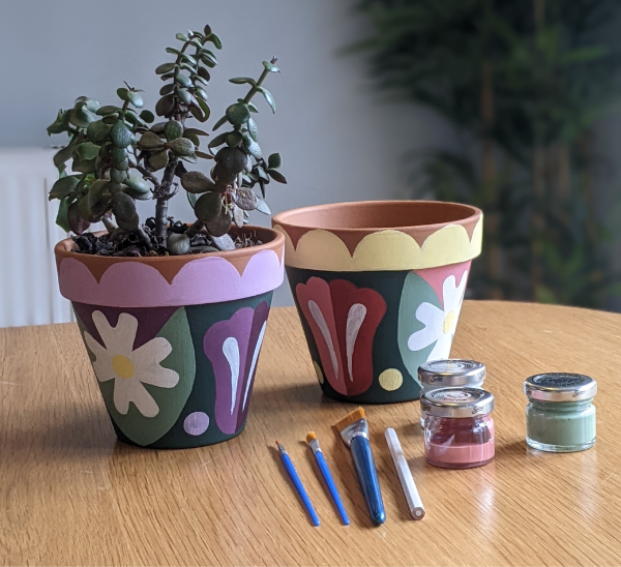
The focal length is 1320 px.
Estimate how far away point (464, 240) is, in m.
0.884
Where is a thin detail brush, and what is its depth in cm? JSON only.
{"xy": [326, 475], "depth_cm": 76.4}
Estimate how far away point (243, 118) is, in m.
0.744
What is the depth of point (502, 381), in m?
0.928
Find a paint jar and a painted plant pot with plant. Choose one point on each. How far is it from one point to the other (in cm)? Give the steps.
Paint jar: at (459, 427), depth: about 78.4 cm
Painted plant pot with plant: at (163, 265), depth: about 77.5 cm
Offset across the image: about 20.0 cm
Depth offset = 78.4 - 77.5 = 0.9 cm
Total distance = sqrt(offset across the image^2 + depth offset^2) = sqrt(20.0^2 + 0.9^2) = 20.0 cm
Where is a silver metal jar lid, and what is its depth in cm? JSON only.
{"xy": [560, 387], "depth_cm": 79.3}
